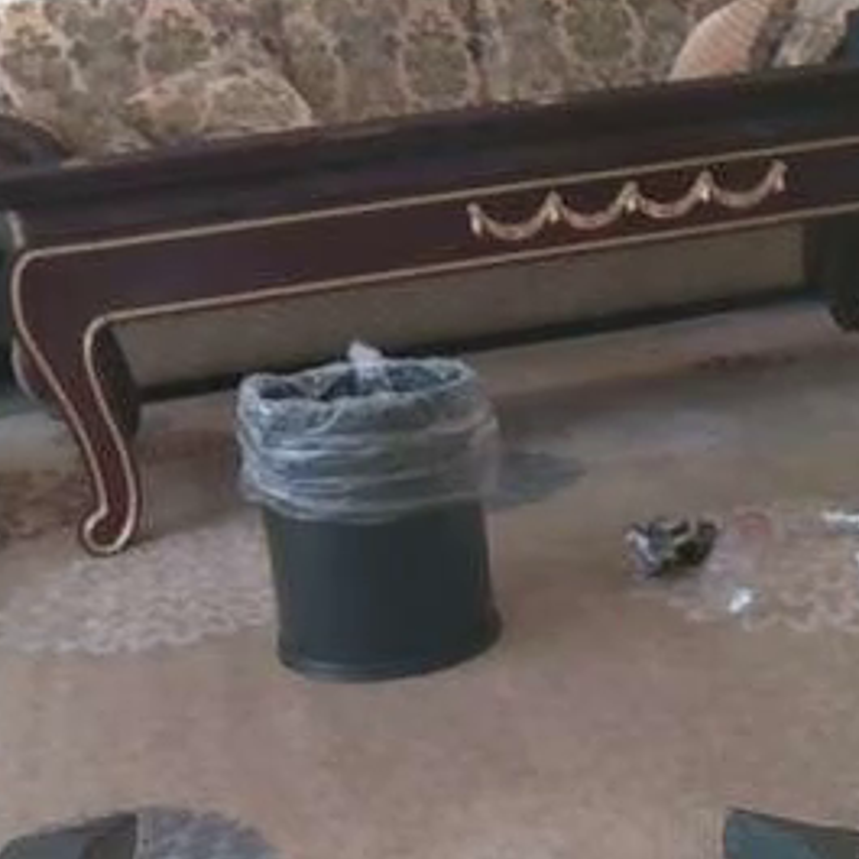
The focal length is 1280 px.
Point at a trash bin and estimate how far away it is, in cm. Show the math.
Pixel: (367, 448)
Opposite edges: (267, 524), (480, 502)
Apparent size = √((480 - 267)² + (524 - 502)²) = 214 px
Actual size ≈ 19.7 cm
Distance = focal length · actual size / apparent size = 1280 · 19.7 / 214 = 117.8 cm
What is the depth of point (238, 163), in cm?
158.0
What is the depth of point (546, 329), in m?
2.98
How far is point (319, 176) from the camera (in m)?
1.65
